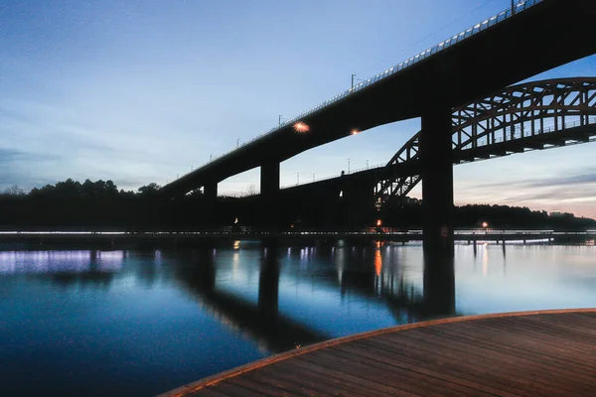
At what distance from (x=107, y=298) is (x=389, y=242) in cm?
4814

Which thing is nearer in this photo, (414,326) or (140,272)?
(414,326)

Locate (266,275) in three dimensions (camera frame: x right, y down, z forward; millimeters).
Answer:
(-1624, 3996, 22109)

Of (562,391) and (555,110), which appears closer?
(562,391)

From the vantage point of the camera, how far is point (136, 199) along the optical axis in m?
76.4

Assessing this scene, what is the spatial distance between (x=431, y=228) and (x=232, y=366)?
42.0 meters

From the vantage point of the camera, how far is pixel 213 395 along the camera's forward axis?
4.57 metres

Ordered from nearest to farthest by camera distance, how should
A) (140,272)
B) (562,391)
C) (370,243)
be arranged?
(562,391)
(140,272)
(370,243)

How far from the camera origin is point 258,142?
73.4 m

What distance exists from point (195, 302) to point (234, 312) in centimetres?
208

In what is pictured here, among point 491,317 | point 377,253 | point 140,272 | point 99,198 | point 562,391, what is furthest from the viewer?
point 99,198

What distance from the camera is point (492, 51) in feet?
118

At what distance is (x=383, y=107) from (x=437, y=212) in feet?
49.1

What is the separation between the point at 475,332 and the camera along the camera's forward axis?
707 cm

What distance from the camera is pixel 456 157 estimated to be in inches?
2906

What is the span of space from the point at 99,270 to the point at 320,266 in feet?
41.3

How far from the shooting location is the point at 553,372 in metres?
5.26

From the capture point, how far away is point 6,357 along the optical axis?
8742mm

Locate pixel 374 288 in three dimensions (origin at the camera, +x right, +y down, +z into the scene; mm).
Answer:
(3324, 3881, 18391)

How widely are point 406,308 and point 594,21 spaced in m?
29.1

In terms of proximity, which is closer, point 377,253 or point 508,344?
point 508,344

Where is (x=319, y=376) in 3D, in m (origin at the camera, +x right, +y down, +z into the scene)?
(0.26, 2.15, 5.14)

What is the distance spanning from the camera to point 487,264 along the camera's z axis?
100 feet
